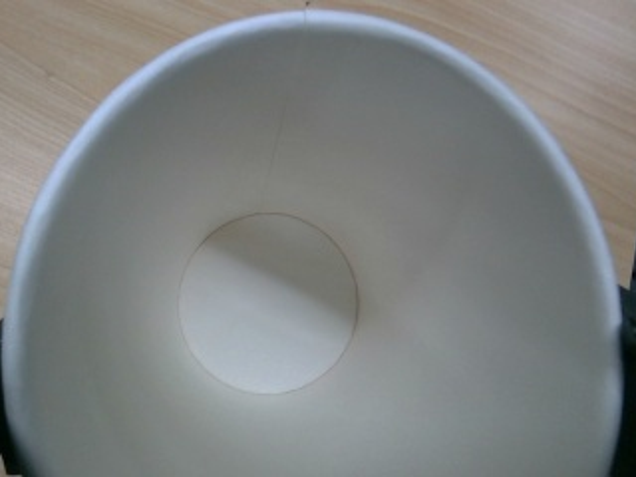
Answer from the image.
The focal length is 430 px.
Operator: The spot at (x=601, y=94) or the spot at (x=60, y=40): which one is nearer the camera?
Robot: The spot at (x=60, y=40)
Operator: Depth check: which is nearer the camera, the spot at (x=599, y=146) or the spot at (x=84, y=28)?
Robot: The spot at (x=84, y=28)
Operator: If I drew a straight line from the spot at (x=601, y=94) to the spot at (x=547, y=56), how long would it be? Give it in centimeters.
Robot: Approx. 3.8 cm
Operator: camera to the spot at (x=547, y=56) distance pls
Give it in centimeters.
Robot: Approx. 27.0 cm
